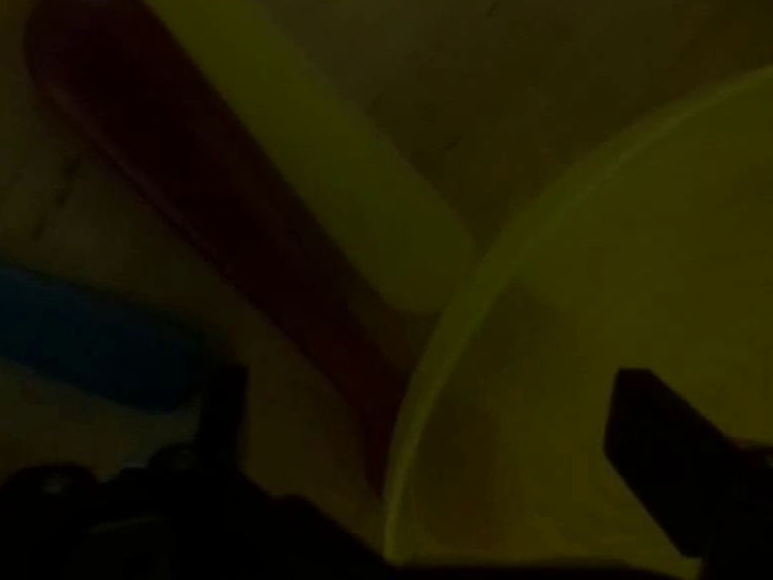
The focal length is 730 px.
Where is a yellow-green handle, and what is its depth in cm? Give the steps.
Location: (388, 219)
Opposite edges: (260, 144), (329, 83)
Apparent size = sqrt((329 - 260)^2 + (144 - 83)^2) = 92 px
Real size ≈ 1.7 cm
Distance = focal length * real size / apparent size = 730 * 1.7 / 92 = 13.5 cm
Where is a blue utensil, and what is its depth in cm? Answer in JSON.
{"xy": [103, 345], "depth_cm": 14.7}
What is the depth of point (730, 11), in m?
0.142
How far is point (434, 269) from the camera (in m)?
0.157
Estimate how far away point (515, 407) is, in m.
0.176
